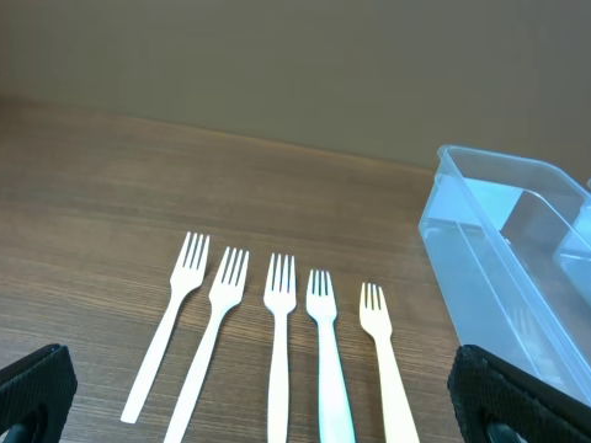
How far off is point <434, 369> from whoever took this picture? 31.5cm
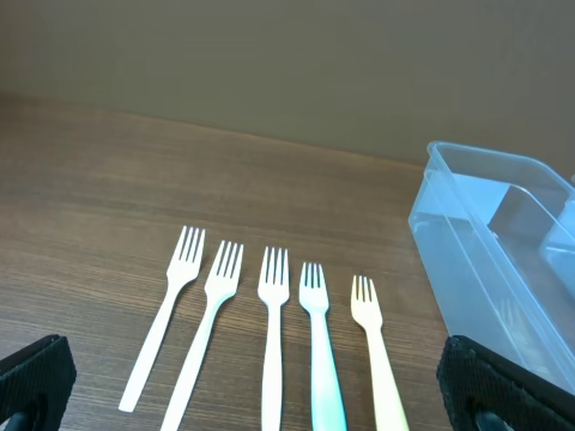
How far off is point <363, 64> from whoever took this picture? 55.6cm
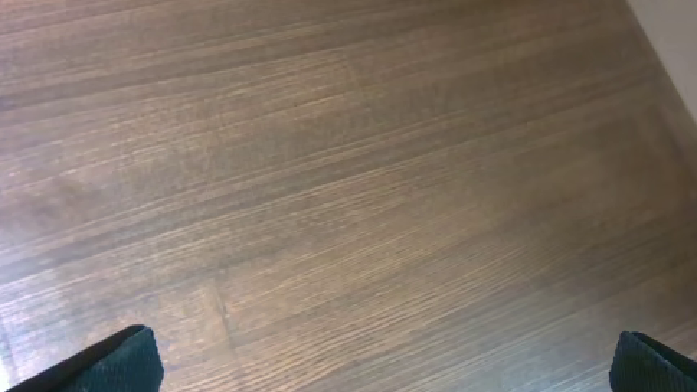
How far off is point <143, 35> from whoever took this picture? 40.2cm
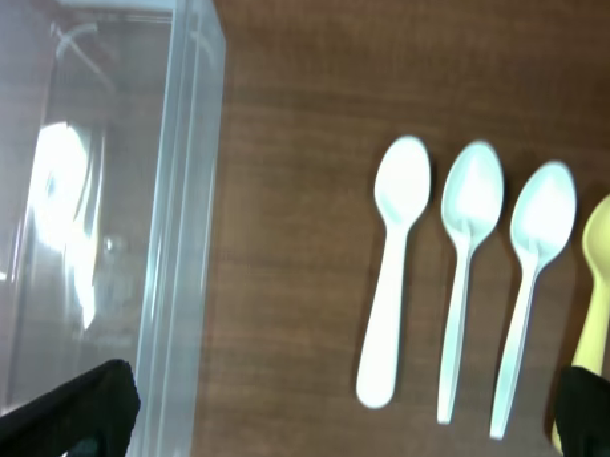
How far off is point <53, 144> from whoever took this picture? 28.0cm
